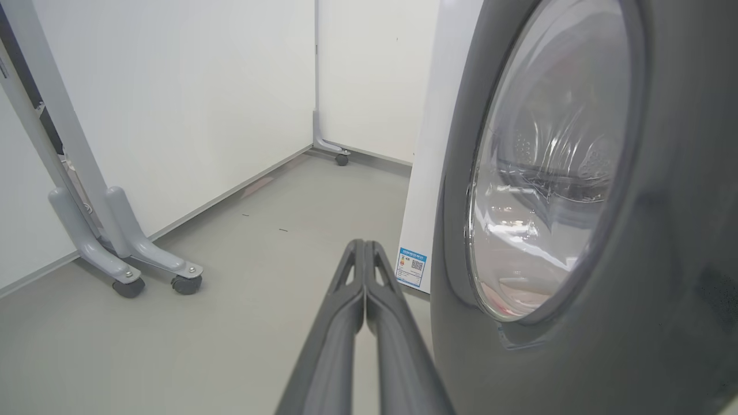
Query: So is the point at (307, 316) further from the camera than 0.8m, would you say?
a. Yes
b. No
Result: b. No
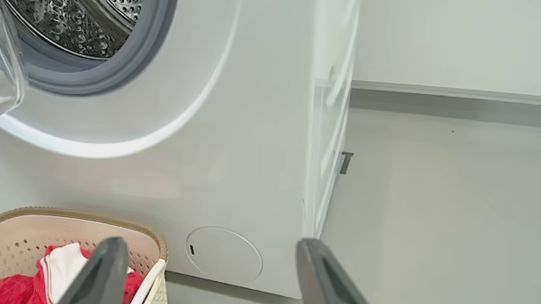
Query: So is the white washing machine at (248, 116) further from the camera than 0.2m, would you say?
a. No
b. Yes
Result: b. Yes
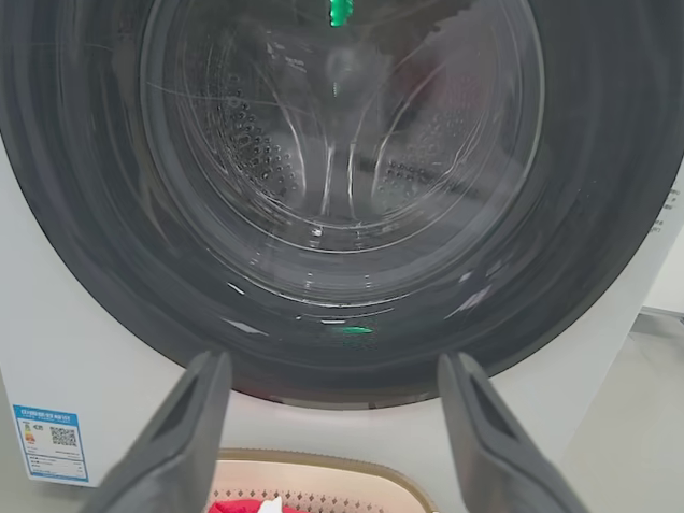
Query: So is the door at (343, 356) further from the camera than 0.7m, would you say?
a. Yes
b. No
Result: b. No
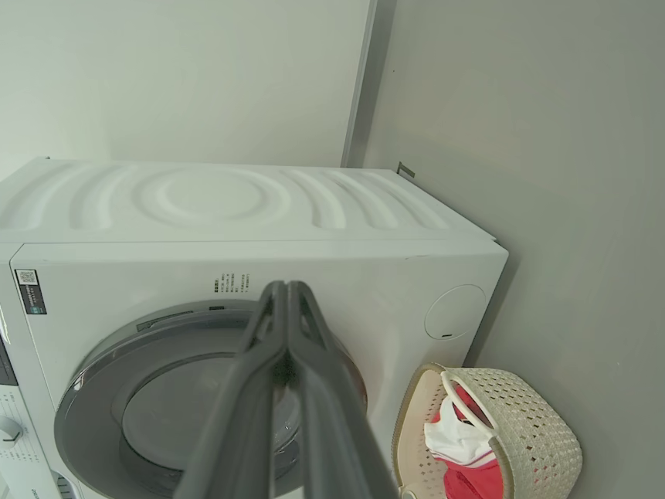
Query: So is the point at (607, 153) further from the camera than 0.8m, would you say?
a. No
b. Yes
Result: a. No
